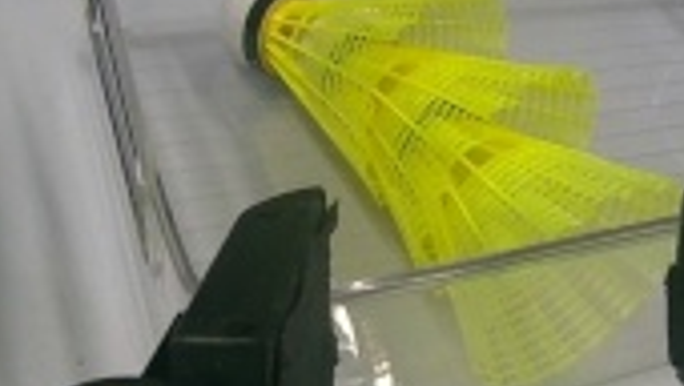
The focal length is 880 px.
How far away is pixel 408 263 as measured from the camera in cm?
23.8

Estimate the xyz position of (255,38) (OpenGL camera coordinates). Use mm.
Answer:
(-24, 45, -256)

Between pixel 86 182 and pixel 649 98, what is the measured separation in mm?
190

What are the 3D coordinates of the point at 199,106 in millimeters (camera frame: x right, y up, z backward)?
(-42, 26, -266)

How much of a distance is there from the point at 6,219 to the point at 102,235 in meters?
0.02

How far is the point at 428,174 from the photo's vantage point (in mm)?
210

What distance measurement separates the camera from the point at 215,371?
66mm

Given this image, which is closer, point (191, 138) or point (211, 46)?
point (191, 138)

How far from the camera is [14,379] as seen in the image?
20.4 centimetres

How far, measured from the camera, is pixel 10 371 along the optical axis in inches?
8.05

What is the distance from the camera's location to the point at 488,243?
0.646ft

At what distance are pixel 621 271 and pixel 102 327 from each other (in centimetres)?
12.3

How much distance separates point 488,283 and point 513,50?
175 millimetres

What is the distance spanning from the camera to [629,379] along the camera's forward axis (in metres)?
0.23

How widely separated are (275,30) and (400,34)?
3.9 centimetres

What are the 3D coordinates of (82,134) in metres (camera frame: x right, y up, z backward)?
(-0.072, 0.016, -0.253)

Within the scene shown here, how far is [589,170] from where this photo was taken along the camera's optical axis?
194 millimetres

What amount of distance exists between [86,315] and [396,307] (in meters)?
0.10

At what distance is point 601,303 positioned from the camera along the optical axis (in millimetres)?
177
